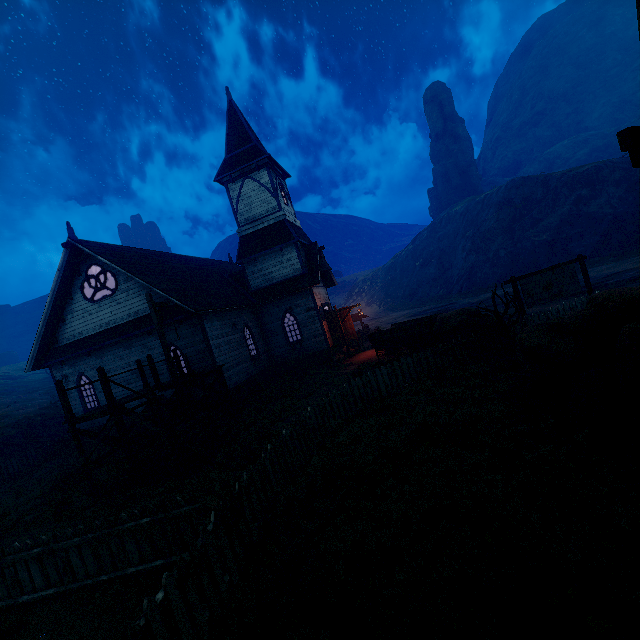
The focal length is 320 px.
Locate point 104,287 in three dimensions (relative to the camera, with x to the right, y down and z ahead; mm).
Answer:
(-10870, -1639, 16141)

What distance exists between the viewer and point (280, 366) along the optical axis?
21.0 m

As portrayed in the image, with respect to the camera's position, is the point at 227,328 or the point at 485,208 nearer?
the point at 227,328

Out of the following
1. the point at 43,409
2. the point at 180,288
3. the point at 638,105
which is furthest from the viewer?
the point at 638,105

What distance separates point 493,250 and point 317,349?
3090 centimetres

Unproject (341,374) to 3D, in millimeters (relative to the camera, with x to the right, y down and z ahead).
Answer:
(1067, 2705, 15883)

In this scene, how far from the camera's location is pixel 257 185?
20531mm

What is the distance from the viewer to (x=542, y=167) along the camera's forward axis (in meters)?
69.8

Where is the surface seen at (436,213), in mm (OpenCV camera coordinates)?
(26440, -24171, 72625)

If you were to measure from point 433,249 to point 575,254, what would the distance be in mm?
26356

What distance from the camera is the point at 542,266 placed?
110ft

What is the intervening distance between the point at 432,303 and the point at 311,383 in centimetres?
2999

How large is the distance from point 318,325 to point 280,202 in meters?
8.30

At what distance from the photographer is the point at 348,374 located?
14.8 meters

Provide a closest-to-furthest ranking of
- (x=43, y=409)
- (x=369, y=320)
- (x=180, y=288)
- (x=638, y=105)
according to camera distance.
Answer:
1. (x=180, y=288)
2. (x=43, y=409)
3. (x=369, y=320)
4. (x=638, y=105)

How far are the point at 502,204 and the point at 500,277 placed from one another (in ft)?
47.1

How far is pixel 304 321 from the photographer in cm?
2017

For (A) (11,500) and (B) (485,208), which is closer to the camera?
(A) (11,500)

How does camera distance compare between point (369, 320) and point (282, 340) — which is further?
point (369, 320)

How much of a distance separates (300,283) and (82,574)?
15.8 metres

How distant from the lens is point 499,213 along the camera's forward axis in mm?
41844

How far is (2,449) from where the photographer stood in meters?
18.1

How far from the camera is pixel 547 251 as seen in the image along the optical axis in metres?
34.1
